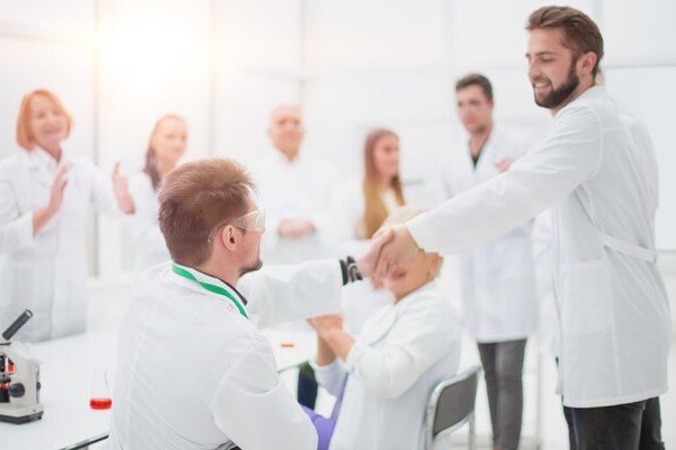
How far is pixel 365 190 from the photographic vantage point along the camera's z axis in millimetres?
4020

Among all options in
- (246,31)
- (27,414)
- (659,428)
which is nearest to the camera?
(27,414)

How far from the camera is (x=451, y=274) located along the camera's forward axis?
17.9 ft

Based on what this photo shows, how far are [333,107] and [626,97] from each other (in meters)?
2.54

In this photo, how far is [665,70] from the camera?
329 centimetres

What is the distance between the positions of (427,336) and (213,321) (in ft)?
2.71

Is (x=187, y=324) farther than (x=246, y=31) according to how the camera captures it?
No

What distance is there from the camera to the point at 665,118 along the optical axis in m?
3.32

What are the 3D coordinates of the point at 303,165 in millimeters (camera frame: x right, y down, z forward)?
(-171, -293, 4110)

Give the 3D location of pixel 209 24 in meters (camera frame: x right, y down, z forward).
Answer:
(-0.70, -1.10, 4.53)

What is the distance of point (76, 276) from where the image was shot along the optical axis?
3234 millimetres

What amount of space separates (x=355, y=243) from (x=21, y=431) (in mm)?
2303

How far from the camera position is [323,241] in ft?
12.8

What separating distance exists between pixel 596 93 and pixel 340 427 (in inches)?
41.6

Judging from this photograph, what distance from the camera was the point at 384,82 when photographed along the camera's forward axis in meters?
5.62

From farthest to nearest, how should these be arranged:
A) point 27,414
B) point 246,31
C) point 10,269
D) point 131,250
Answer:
point 246,31 > point 131,250 > point 10,269 > point 27,414

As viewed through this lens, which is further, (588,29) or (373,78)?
(373,78)

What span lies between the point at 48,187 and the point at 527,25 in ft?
6.31

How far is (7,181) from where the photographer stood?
10.1 feet

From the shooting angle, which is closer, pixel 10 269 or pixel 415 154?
pixel 10 269

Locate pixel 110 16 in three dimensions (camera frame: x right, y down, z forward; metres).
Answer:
(-1.03, -0.95, 3.76)

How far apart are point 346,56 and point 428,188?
3.23ft

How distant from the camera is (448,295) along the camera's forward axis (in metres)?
5.45
